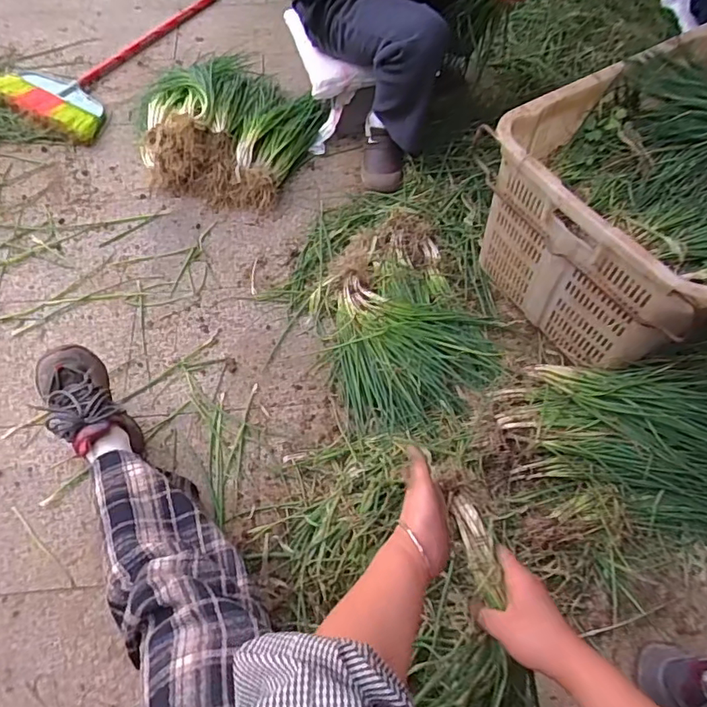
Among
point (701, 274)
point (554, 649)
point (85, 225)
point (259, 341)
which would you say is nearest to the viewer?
point (554, 649)

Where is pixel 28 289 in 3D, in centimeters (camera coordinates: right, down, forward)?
(-74.1, -14.7, 117.5)

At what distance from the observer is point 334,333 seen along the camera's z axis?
3.571 feet

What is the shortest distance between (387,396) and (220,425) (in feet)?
1.095

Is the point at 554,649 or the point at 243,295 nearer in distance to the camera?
the point at 554,649

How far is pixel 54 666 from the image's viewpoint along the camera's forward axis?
0.828m

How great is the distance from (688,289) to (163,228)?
109.6 cm

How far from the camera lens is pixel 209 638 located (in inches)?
22.06

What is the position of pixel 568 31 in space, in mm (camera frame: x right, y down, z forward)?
(564, -844, 1349)

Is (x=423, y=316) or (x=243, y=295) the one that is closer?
(x=423, y=316)

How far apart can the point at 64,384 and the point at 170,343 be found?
0.280 meters

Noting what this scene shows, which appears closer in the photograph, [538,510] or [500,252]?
[538,510]

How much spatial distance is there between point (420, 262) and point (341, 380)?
1.048ft

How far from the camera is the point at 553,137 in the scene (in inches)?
37.08

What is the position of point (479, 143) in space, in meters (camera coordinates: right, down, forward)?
(0.301, -0.501, 1.227)

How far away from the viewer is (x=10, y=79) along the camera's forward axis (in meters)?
1.479

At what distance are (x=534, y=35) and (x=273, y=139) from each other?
0.790 m

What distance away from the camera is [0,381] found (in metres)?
1.069

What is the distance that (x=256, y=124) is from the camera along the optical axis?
126.0cm

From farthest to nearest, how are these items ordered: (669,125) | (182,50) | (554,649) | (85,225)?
(182,50) > (85,225) > (669,125) > (554,649)

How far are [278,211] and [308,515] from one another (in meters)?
0.734

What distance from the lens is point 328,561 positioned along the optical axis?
871mm

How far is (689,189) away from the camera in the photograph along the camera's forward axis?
826mm
